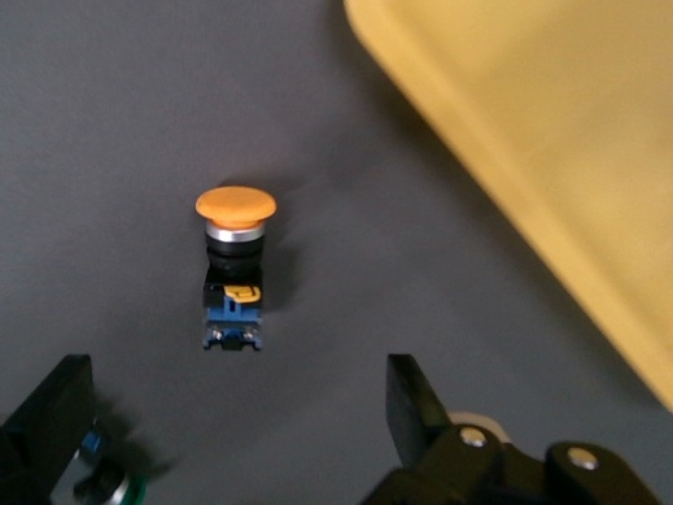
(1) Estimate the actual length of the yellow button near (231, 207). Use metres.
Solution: Maybe 0.038 metres.
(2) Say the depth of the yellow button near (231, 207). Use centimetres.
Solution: It's roughly 24.1 centimetres from the lens.
